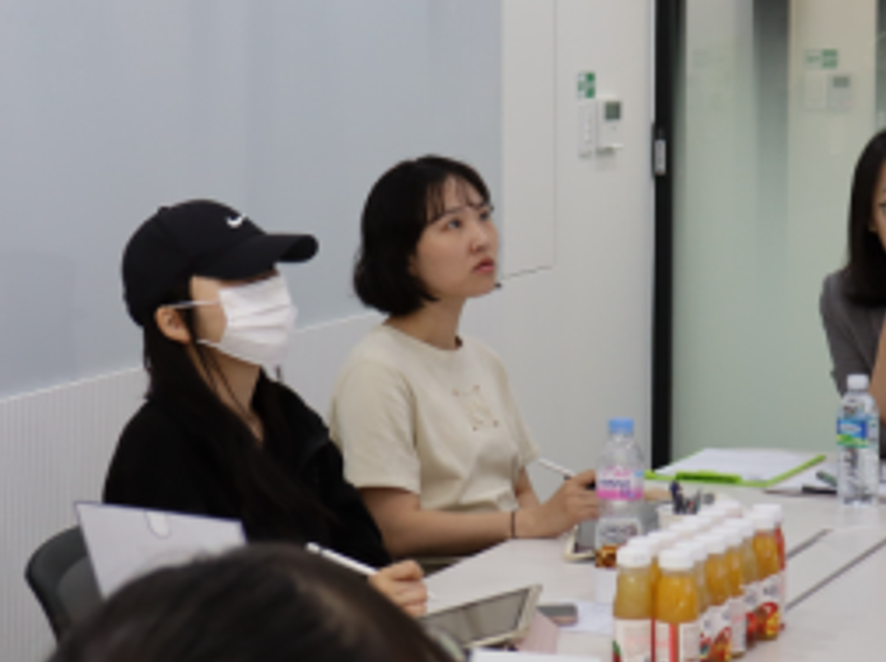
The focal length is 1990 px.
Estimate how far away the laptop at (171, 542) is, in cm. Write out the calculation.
Edge pixels: (92, 568), (240, 522)
Physical size ≈ 19.8 cm
Size in the image = √((240 − 92)² + (568 − 522)²) = 155 px
Distance from the camera = focal length × physical size / size in the image = 1990 × 19.8 / 155 = 254.2 cm
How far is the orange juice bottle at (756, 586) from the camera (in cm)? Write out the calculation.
Edge pixels: (752, 514), (759, 640)
Physical size ≈ 18.3 cm
Size in the image = √((759 − 752)² + (640 − 514)²) = 126 px
Distance from the camera = focal length × physical size / size in the image = 1990 × 18.3 / 126 = 289.0 cm
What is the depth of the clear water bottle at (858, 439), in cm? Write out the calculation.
Edge pixels: (858, 373), (858, 503)
Physical size ≈ 25.1 cm
Size in the image = 503 − 373 = 130 px
Distance from the camera = focal length × physical size / size in the image = 1990 × 25.1 / 130 = 384.2 cm
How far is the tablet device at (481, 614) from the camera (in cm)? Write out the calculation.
Edge pixels: (422, 622), (540, 591)
Physical size ≈ 17.2 cm
Size in the image = √((540 − 422)² + (622 − 591)²) = 122 px
Distance from the camera = focal length × physical size / size in the image = 1990 × 17.2 / 122 = 280.6 cm
